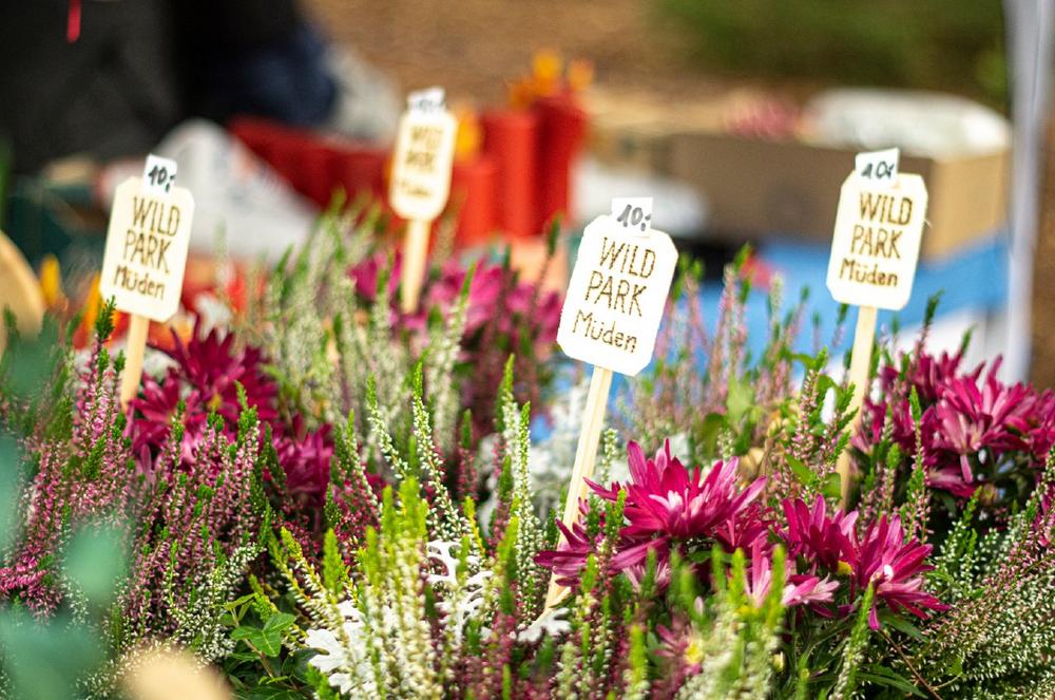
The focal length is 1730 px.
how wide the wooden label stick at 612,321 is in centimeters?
3.8
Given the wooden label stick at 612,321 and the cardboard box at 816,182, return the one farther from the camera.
cardboard box
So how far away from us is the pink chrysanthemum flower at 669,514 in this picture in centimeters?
60.4
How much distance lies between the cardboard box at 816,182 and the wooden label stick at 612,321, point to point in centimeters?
113.1
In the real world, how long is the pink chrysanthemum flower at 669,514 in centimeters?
8.4
